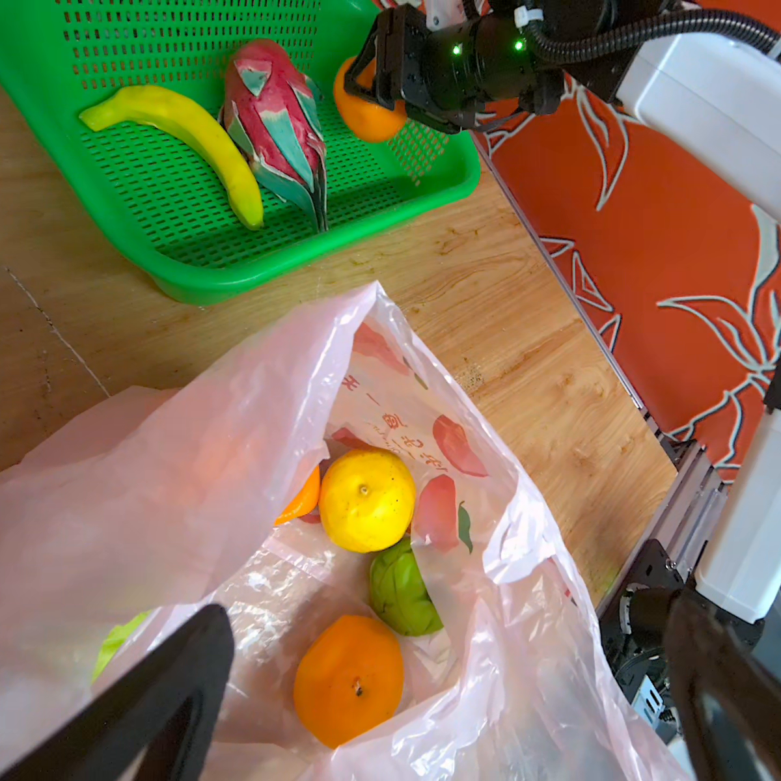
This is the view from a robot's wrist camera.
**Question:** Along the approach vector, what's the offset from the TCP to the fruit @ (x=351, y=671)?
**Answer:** 118 millimeters

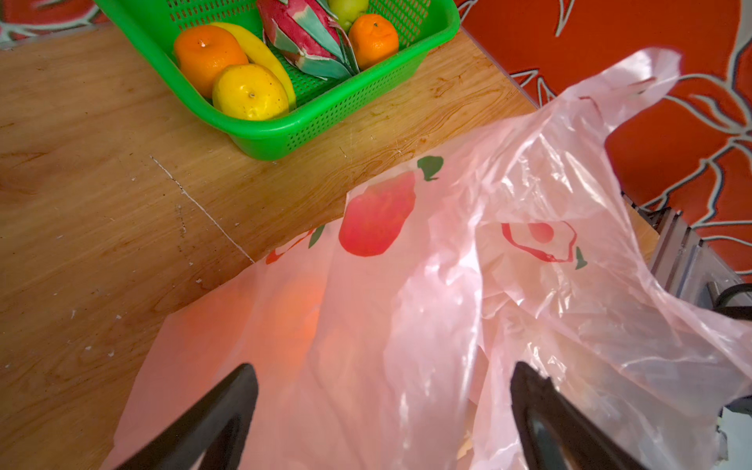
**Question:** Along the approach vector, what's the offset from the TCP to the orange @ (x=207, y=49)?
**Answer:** 274 millimeters

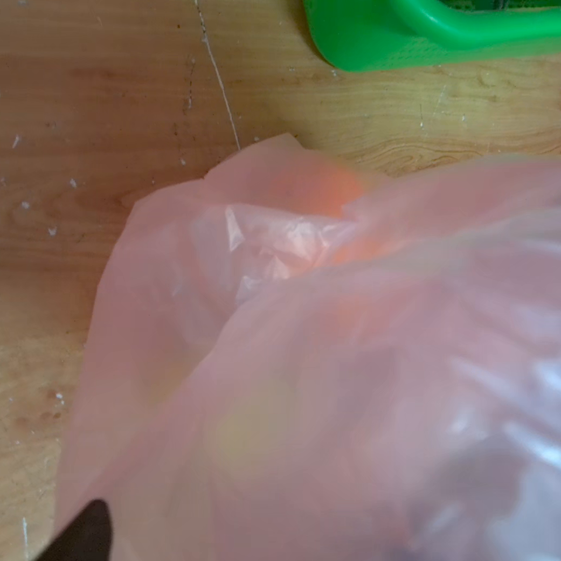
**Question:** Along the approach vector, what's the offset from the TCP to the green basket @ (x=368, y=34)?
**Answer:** 200 millimeters

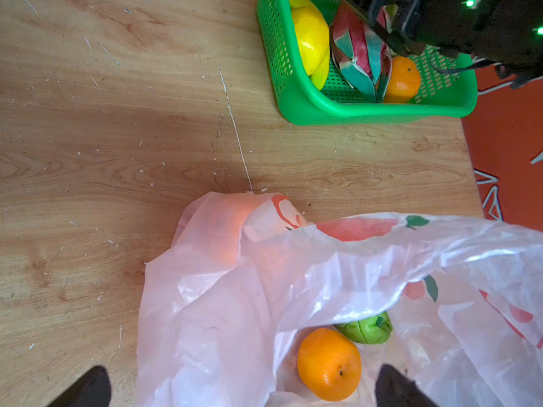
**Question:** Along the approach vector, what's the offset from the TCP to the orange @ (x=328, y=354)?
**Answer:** 126 millimeters

